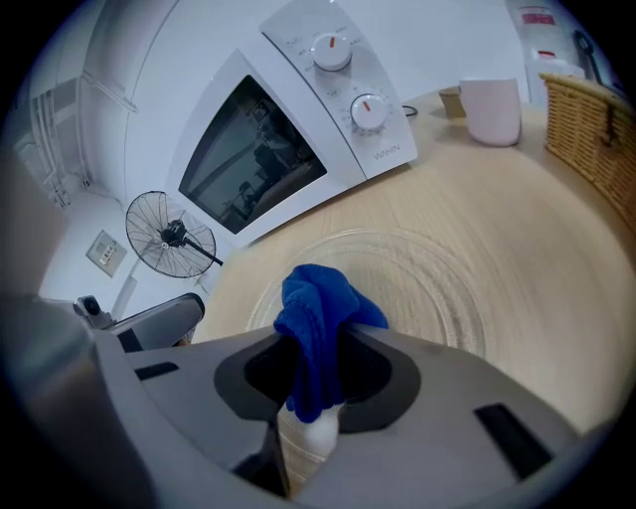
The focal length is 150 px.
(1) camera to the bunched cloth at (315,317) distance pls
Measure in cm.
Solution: Roughly 9.0 cm.
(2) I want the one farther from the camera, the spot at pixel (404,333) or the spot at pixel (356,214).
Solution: The spot at pixel (356,214) is deeper.
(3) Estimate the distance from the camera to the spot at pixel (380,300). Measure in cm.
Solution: It's about 11.7 cm away.
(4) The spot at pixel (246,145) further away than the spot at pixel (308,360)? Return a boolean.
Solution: true
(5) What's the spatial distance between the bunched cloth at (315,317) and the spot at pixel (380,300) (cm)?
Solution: Somewhere around 5.9 cm.
